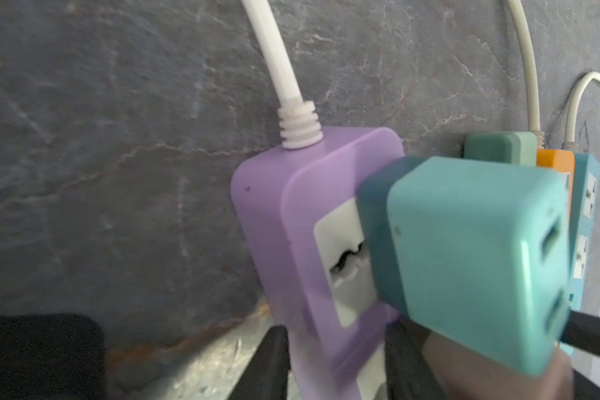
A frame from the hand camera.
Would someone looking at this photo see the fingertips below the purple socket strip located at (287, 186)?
Yes.
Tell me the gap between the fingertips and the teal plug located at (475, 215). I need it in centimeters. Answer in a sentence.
The gap from the gripper tips to the teal plug located at (475, 215) is around 6.0cm.
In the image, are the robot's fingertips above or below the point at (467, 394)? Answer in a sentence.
The robot's fingertips appear above the point at (467, 394) in the image.
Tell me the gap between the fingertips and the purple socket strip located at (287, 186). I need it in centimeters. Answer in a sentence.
The gap from the gripper tips to the purple socket strip located at (287, 186) is around 5.0cm.
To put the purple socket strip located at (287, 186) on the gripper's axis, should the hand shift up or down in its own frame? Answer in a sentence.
In the tool frame, pointing straight at the purple socket strip located at (287, 186) requires the gripper to move up.
